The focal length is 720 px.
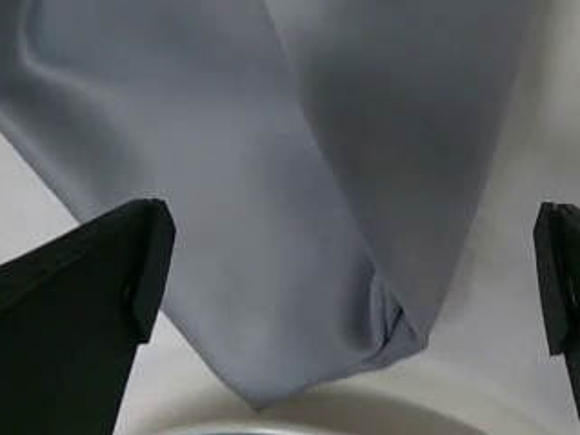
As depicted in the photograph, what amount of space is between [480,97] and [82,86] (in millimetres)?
106

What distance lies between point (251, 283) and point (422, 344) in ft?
0.18

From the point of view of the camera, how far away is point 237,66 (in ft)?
0.59

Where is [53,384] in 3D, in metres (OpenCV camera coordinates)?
(-0.034, 0.024, 0.112)

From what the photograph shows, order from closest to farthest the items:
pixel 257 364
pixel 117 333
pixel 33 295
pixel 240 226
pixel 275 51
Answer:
pixel 33 295, pixel 117 333, pixel 275 51, pixel 240 226, pixel 257 364

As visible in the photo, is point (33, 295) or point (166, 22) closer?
point (33, 295)

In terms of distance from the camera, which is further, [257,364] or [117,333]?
[257,364]

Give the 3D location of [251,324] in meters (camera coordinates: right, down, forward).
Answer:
(-0.011, 0.031, 0.221)

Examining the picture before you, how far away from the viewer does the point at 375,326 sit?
0.19 m

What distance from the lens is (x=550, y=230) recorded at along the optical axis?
5.67 inches

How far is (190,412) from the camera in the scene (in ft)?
0.81

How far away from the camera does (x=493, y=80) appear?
14.4 cm

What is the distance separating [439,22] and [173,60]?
0.08 m

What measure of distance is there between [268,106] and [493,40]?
65mm

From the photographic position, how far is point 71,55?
0.620 feet

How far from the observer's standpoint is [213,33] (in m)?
0.18

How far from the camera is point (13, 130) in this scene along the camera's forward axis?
19.4 cm

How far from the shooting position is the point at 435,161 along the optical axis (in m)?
0.15

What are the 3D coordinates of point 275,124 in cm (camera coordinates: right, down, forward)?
(-0.3, -2.4, 18.3)

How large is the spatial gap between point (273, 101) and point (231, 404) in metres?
0.11

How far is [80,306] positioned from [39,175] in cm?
9.4

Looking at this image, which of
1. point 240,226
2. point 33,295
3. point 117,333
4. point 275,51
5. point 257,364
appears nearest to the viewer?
point 33,295

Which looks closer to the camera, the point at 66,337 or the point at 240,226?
the point at 66,337
